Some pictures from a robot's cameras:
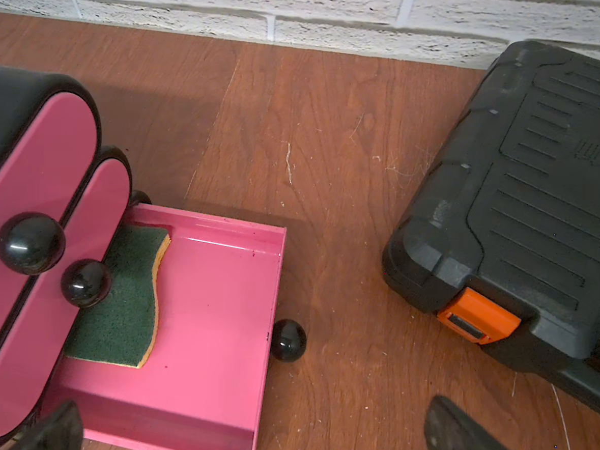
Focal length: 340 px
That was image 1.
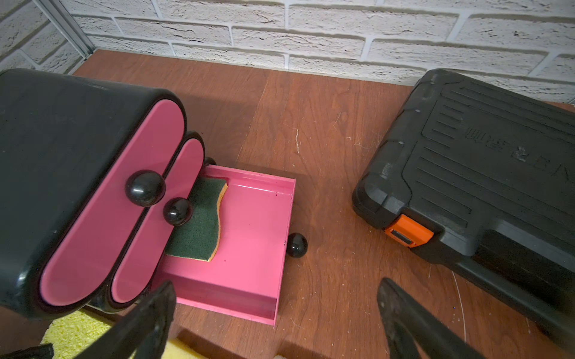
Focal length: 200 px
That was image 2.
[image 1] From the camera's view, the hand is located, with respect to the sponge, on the right.
